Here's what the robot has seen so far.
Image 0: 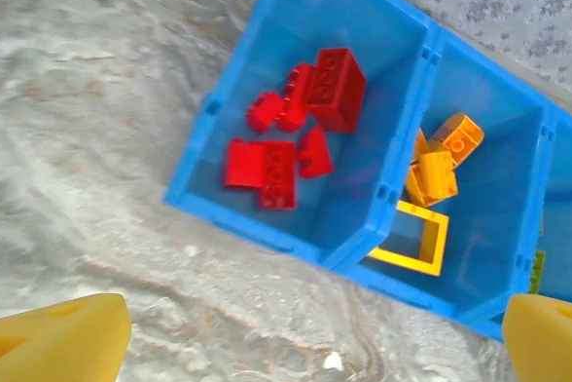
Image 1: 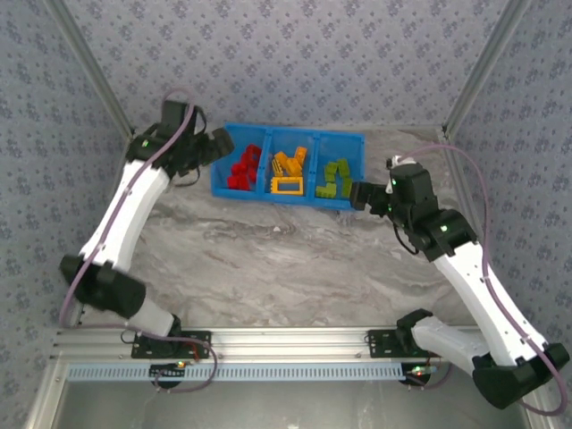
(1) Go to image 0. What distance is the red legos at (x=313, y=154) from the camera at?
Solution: 14.5 inches
